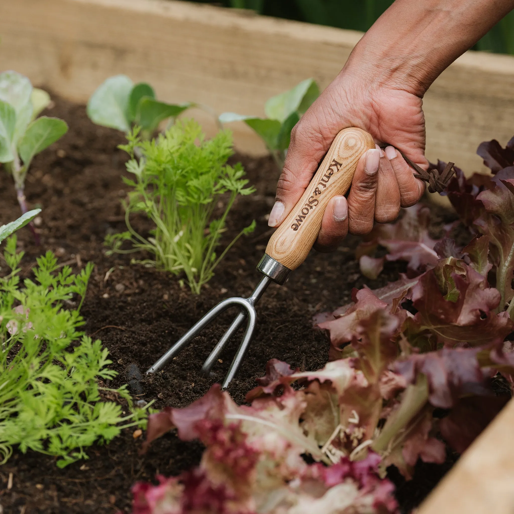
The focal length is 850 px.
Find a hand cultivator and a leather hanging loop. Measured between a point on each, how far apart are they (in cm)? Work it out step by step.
Hand cultivator: pixel (284, 247), depth ≈ 59.6 cm
Leather hanging loop: pixel (432, 175), depth ≈ 63.2 cm
Gap across the image ≈ 12.3 cm
Depth gap = 63.2 − 59.6 = 3.6 cm
Distance = √(gap across the image² + depth gap²) = √(12.3² + 3.6²) = 12.8 cm
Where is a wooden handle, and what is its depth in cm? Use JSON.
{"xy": [318, 198], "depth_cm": 61.0}
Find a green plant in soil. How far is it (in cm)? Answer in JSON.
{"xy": [183, 199], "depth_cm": 64.9}
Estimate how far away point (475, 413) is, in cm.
48.9
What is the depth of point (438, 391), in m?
0.462
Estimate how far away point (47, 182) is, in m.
0.839
